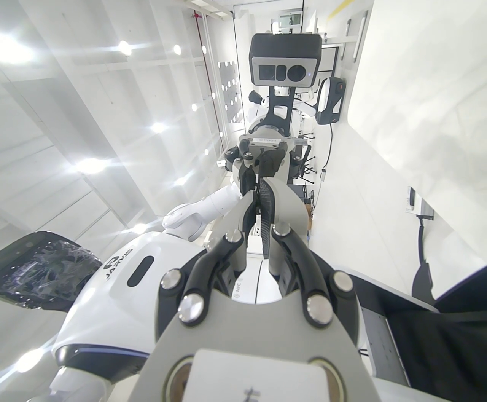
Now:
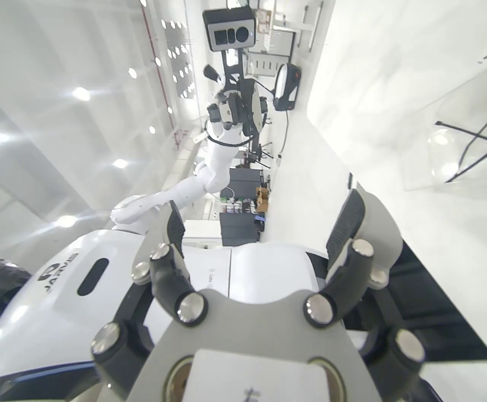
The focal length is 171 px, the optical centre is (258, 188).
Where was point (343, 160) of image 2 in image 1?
[391, 163]
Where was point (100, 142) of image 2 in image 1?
[168, 164]
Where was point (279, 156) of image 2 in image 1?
[323, 170]
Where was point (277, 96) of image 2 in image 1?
[319, 110]
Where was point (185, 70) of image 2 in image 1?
[235, 99]
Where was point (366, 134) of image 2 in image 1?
[419, 128]
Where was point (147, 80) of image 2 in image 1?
[204, 112]
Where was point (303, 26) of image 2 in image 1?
[346, 38]
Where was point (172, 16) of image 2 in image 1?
[226, 57]
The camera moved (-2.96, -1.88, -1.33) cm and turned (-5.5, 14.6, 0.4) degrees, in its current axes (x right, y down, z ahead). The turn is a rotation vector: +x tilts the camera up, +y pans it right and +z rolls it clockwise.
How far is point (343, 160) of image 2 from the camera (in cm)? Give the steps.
In image 1: (391, 163)
Lens distortion: small
With the camera's turn undone = (391, 163) rotated by (5.5, -14.6, -0.4) degrees = (333, 150)
Disparity in x = 333 - 343 = -10 px
Pixels from centre = 333 - 258 = 75 px
Depth = (focal length · move right - pixels from centre · move ahead) / disparity = (171 · (-2.96) - 75 · (-1.33)) / (-10) = (-506.16 - (-99.75)) / (-10) = -406.41 / (-10) = 40.6 cm
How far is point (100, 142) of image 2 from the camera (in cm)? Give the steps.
In image 1: (168, 164)
Lens distortion: small
With the camera's turn undone = (168, 164) rotated by (5.5, -14.6, -0.4) degrees = (99, 141)
Disparity in x = 99 - 100 = -1 px, too small to triangulate
Depth ≈ 415.4 cm
